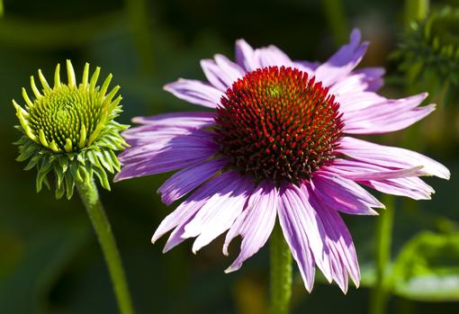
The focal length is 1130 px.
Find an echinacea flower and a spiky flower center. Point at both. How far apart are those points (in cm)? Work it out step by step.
Echinacea flower: at (281, 154), depth ≈ 32.0 cm
Spiky flower center: at (278, 124), depth ≈ 32.4 cm
Difference across the image ≈ 0.9 cm
Depth difference = 32.4 − 32.0 = 0.4 cm
Distance = √(difference across the image² + depth difference²) = √(0.9² + 0.4²) = 1.0 cm
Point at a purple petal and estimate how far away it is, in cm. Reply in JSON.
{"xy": [391, 157], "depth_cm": 31.8}
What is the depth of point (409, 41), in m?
0.367
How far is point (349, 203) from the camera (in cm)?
30.4
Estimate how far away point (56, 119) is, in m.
0.299
